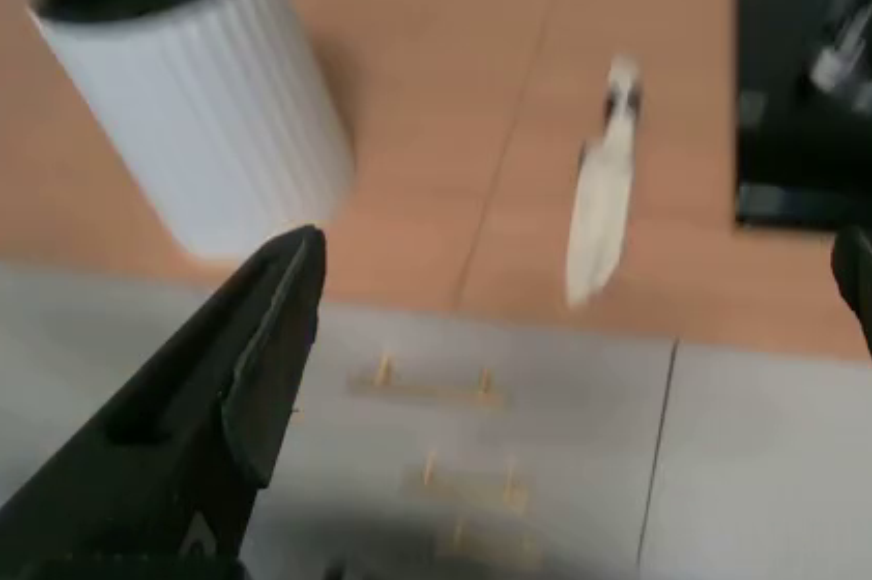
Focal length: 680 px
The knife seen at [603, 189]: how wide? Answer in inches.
1.6 inches wide.
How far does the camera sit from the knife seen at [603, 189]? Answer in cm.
The depth is 50.2 centimeters.
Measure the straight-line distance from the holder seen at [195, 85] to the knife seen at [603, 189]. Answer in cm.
Just about 27.8 centimeters.
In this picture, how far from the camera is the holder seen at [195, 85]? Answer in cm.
Looks like 39.8 centimeters.
